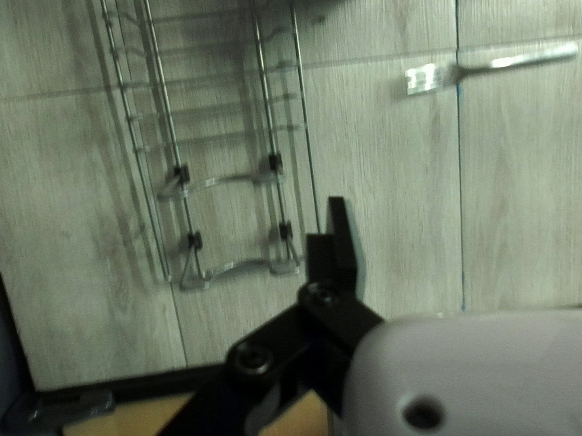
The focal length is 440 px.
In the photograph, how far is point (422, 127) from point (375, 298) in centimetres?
18.6

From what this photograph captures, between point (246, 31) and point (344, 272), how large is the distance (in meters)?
0.35

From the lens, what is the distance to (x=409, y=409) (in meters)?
0.07

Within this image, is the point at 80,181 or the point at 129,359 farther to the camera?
the point at 129,359

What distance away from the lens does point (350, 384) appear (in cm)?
7.3

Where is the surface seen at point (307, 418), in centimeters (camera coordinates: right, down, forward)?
(1.9, 22.8, 49.5)

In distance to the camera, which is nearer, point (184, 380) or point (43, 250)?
point (43, 250)

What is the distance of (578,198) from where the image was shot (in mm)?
462

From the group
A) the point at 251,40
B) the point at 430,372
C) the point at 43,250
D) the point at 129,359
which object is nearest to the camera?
the point at 430,372

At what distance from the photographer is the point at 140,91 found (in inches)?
15.74

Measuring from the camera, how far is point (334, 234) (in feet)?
0.40

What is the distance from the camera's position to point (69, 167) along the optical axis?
0.41m

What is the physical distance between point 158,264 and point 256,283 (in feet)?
0.33

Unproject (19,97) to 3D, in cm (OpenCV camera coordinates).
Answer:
(-24.4, -10.9, 39.5)

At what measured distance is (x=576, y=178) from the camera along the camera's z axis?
45.6 cm

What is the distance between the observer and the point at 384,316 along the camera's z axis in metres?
0.48

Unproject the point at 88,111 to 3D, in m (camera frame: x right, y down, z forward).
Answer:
(-0.185, -0.098, 0.400)

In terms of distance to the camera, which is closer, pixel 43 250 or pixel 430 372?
pixel 430 372

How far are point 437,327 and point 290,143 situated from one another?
0.36 meters

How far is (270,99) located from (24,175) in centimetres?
24.0

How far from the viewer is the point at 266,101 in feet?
1.33

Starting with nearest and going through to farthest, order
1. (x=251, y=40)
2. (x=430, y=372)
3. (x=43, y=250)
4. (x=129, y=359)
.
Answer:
(x=430, y=372) → (x=251, y=40) → (x=43, y=250) → (x=129, y=359)

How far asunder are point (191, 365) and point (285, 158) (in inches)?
9.60
